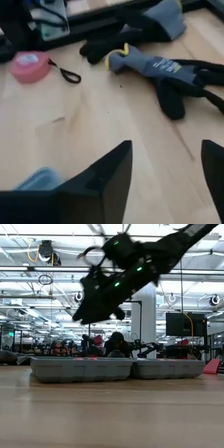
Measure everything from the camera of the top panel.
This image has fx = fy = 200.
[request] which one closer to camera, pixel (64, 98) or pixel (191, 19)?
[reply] Pixel (64, 98), it seems.
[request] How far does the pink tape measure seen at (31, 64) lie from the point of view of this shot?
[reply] 14.4 inches, roughly.
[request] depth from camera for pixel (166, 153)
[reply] I'd say 9.1 inches.
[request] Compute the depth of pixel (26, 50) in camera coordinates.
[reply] 15.8 inches or so.
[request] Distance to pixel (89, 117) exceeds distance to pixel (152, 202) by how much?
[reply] Pixel (89, 117) sits 3.6 inches further back.
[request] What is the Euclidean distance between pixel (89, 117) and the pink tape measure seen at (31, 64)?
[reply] About 6.0 inches apart.
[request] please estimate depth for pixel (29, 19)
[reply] Approximately 15.1 inches.
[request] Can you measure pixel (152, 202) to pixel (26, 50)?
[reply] Approximately 13.6 inches.
